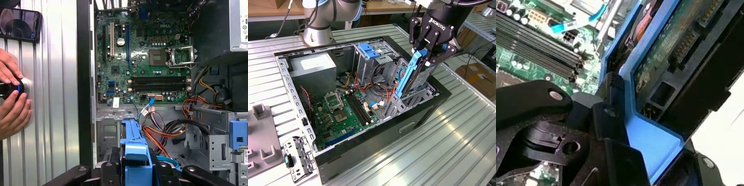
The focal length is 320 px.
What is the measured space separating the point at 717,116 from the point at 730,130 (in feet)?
0.110

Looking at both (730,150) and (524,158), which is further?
(730,150)

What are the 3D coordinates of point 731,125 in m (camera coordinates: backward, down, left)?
(-0.462, 0.047, -0.160)

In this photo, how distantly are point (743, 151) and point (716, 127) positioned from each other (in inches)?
2.51

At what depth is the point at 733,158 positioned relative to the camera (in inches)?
19.13

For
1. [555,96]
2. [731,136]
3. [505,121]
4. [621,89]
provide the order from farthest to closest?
[731,136], [621,89], [555,96], [505,121]

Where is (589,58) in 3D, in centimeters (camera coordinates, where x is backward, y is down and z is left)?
(-40.0, -4.1, 3.7)

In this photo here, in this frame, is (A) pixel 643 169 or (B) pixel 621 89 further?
(B) pixel 621 89

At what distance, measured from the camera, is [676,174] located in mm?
131

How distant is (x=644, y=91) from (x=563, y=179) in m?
0.054

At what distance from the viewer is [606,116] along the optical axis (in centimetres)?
11.6

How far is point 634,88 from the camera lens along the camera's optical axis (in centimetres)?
15.3

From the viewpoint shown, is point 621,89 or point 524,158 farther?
point 621,89

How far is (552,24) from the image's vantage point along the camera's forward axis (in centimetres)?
37.7

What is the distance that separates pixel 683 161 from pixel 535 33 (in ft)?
0.975

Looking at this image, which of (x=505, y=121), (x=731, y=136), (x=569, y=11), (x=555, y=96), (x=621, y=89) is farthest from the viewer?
(x=731, y=136)

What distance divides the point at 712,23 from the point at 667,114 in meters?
0.040

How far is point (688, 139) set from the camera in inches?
5.34

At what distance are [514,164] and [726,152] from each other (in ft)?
1.414

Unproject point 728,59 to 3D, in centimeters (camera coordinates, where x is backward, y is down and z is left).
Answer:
(-12.3, -1.2, -4.1)

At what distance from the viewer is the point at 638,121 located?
0.125m

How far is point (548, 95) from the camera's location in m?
0.108

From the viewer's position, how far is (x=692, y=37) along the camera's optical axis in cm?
12.7
